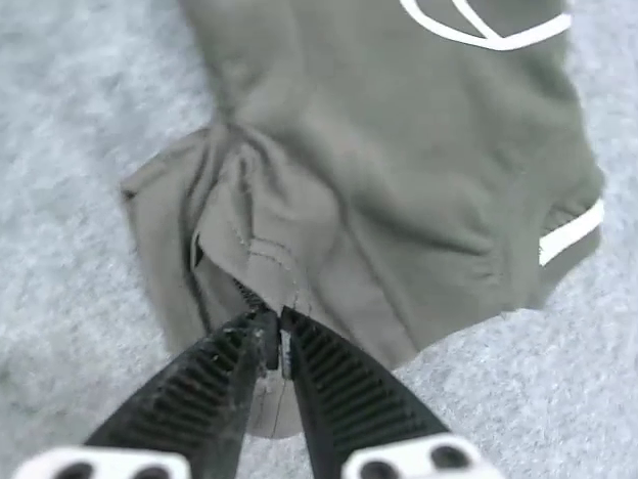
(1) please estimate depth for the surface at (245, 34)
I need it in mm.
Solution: 156 millimetres
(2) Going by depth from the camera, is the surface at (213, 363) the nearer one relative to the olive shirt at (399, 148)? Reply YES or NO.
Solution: YES
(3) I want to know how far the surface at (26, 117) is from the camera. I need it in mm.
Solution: 141 millimetres
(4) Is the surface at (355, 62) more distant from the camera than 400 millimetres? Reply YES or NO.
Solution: NO
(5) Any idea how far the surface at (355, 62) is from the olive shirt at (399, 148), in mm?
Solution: 38 millimetres
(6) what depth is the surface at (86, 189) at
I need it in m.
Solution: 0.154 metres
